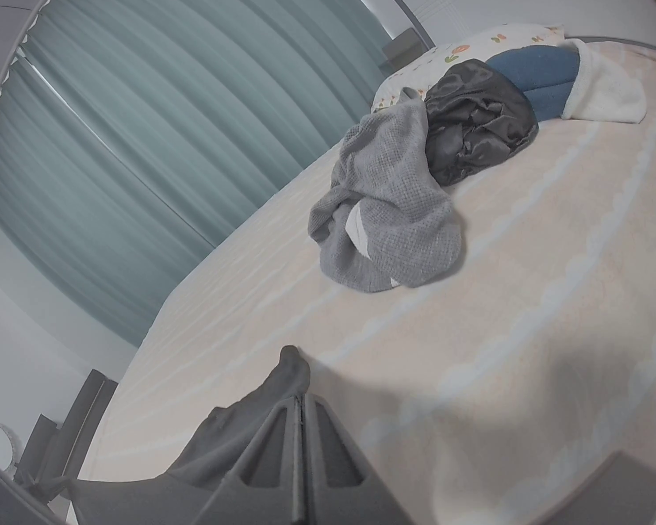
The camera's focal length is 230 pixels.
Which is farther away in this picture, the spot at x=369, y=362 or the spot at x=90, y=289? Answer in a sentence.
Between the spot at x=369, y=362 and the spot at x=90, y=289, the more distant from the lens is the spot at x=90, y=289.

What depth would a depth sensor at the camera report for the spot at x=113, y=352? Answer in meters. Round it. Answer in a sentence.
The camera is separated from the spot at x=113, y=352 by 1.5 m.

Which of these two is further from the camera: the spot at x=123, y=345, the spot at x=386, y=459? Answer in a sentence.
Looking at the spot at x=123, y=345 and the spot at x=386, y=459, the one further back is the spot at x=123, y=345.

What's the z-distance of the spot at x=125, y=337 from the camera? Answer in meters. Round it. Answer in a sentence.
The spot at x=125, y=337 has a depth from the camera of 1.8 m.

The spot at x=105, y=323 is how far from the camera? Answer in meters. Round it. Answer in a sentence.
The spot at x=105, y=323 lies at roughly 1.6 m from the camera.

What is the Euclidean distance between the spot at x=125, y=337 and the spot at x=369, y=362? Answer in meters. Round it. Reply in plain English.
Straight-line distance, the spot at x=125, y=337 to the spot at x=369, y=362: 2.8 m.

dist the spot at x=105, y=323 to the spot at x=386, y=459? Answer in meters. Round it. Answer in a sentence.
Measured point to point, the spot at x=105, y=323 and the spot at x=386, y=459 are 2.8 m apart.

